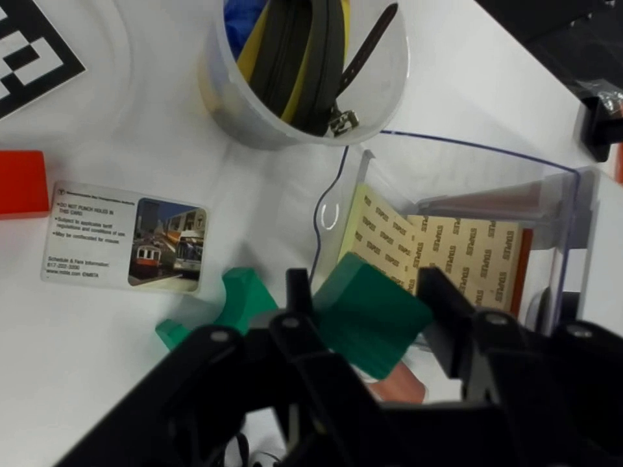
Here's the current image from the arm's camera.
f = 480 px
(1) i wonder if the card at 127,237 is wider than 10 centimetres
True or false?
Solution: False
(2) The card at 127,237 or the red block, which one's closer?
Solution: red block
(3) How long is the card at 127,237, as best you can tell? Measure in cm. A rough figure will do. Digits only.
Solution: 8
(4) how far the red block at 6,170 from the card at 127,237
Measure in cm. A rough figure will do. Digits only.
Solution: 7
